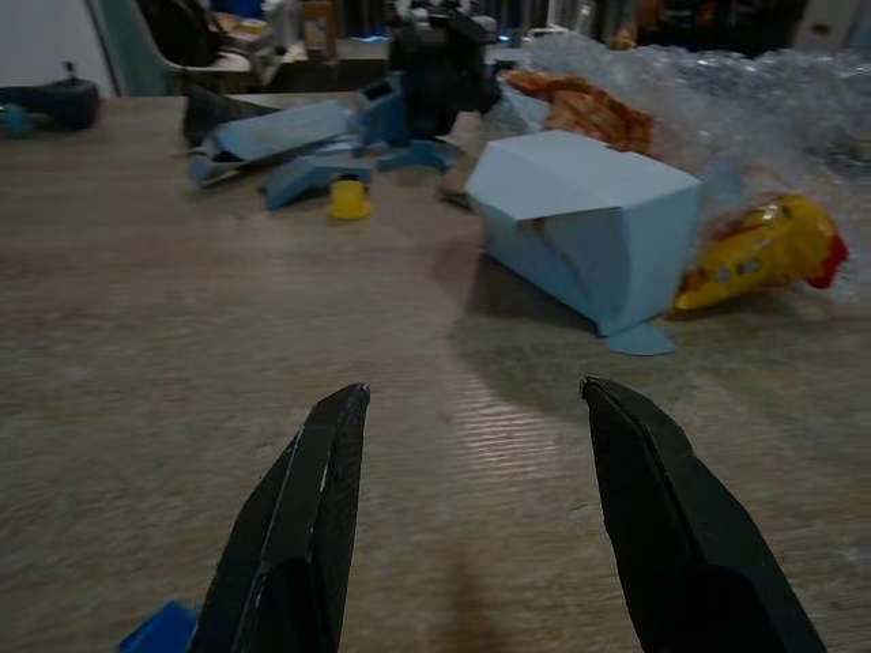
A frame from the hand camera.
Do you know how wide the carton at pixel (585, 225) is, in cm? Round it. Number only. 10
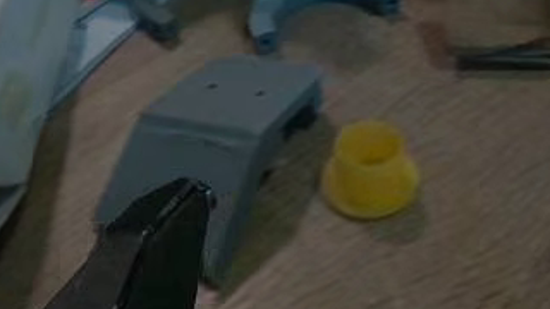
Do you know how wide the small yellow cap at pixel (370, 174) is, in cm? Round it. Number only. 3
